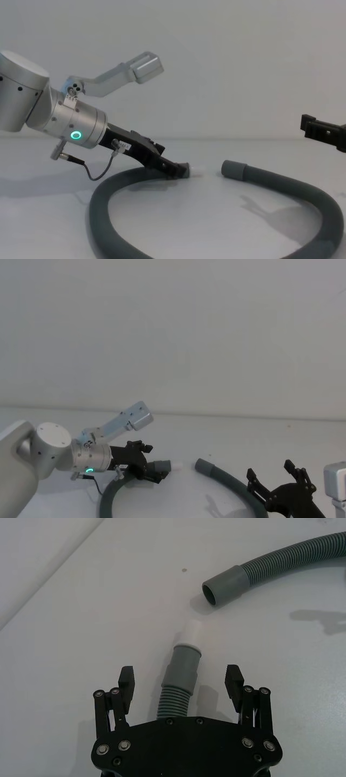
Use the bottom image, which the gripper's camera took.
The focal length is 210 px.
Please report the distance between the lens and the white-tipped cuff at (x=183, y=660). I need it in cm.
15.9 centimeters
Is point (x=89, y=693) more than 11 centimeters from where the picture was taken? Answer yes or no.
yes
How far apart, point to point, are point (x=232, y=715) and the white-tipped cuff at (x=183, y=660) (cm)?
5.3 centimeters
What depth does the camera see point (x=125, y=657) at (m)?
0.177 meters
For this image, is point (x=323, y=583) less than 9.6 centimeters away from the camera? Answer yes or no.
no
